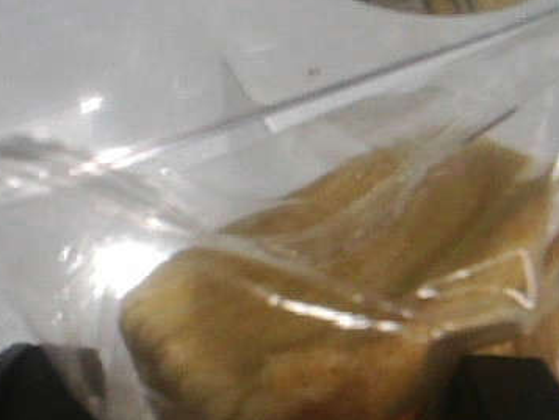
For pixel (409,362) versus pixel (64,24), the deeper object is pixel (64,24).
From the camera's viewpoint, the closer of pixel (403,278) and pixel (80,262) is pixel (403,278).
In camera coordinates, pixel (41,104) has a depth of 33.0 centimetres.
From the viewpoint of this photo, pixel (39,409) is 9.4 centimetres away.
Looking through the camera, pixel (57,311) is about 26.7 centimetres away.
